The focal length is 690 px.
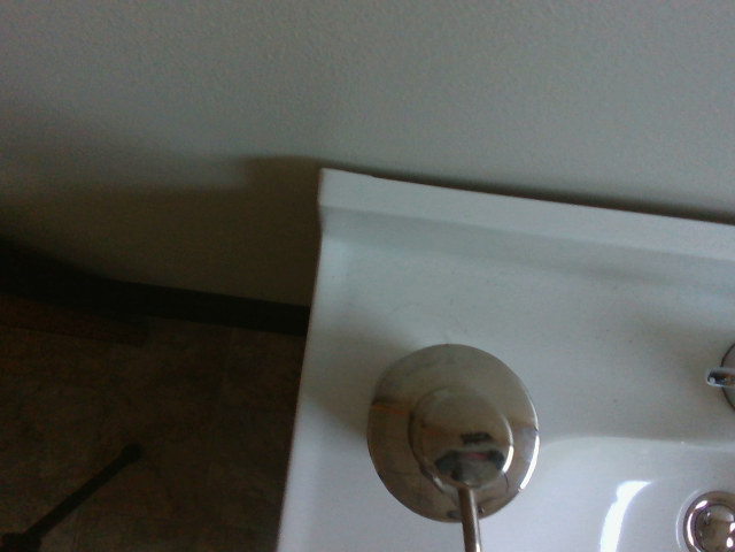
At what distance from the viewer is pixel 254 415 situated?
124.8 cm

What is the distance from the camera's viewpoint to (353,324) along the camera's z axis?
419mm

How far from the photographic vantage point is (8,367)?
126.5 cm

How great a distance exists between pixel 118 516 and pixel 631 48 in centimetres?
123.1

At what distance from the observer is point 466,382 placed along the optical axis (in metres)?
0.27

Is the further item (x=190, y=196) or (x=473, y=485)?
(x=190, y=196)

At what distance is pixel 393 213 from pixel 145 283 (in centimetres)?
93.6

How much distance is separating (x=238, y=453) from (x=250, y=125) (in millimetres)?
983

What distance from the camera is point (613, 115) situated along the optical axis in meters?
0.29

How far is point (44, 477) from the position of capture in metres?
1.24

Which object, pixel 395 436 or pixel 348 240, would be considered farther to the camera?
pixel 348 240

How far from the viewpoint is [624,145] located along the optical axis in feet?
1.04

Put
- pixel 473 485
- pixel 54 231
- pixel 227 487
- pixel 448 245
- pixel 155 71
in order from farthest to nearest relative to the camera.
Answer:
pixel 227 487, pixel 54 231, pixel 448 245, pixel 155 71, pixel 473 485

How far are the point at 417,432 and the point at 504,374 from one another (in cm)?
4.5

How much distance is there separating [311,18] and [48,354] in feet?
3.90

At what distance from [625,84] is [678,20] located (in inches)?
1.65

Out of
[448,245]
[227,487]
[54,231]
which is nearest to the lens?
[448,245]

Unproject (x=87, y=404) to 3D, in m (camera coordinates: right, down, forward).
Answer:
(-0.501, 0.240, 1.253)

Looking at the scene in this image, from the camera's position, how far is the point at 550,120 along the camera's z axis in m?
0.30

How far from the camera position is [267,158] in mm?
406

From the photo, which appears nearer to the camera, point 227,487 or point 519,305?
point 519,305

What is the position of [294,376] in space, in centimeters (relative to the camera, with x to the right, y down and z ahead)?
(-13.4, 19.4, 125.8)

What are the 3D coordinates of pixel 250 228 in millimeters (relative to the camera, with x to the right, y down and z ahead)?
(-105, -36, 616)
